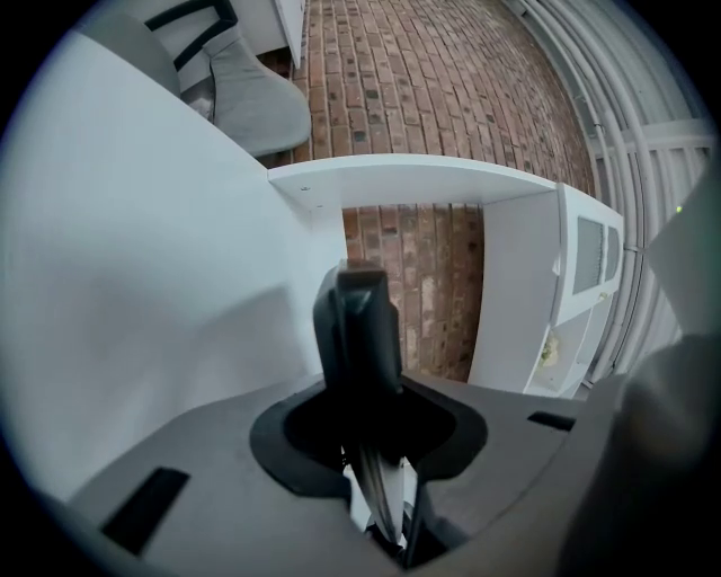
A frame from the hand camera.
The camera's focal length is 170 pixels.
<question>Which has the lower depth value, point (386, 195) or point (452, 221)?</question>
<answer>Point (386, 195)</answer>
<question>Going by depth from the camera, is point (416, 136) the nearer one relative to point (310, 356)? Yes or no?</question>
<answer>No</answer>
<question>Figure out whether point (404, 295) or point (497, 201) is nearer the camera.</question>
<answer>Point (497, 201)</answer>
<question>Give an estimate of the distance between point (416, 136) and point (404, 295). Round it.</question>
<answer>51 cm</answer>
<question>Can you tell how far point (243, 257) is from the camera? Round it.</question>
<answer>14 cm</answer>
